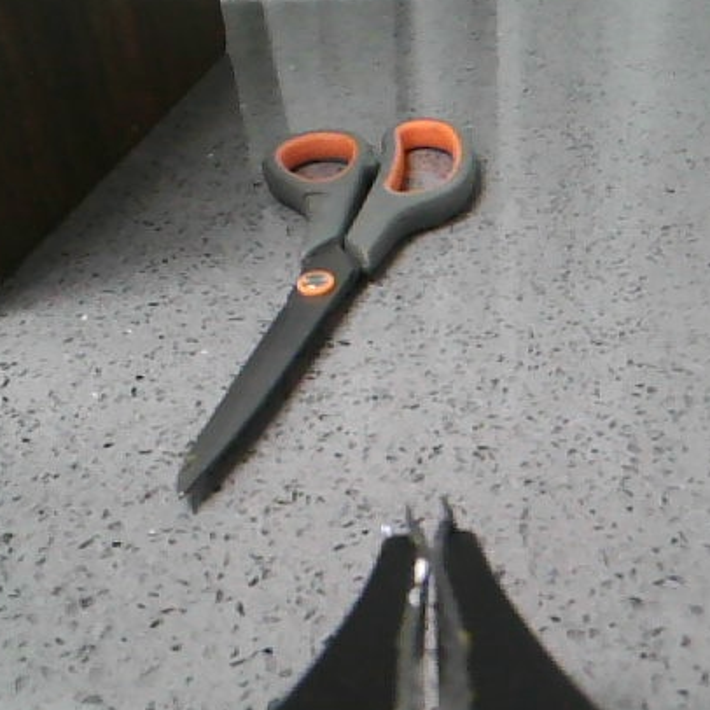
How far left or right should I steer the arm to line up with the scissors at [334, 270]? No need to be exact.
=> 3 cm to the left.
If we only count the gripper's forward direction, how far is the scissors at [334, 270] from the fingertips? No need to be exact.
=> 16 cm.
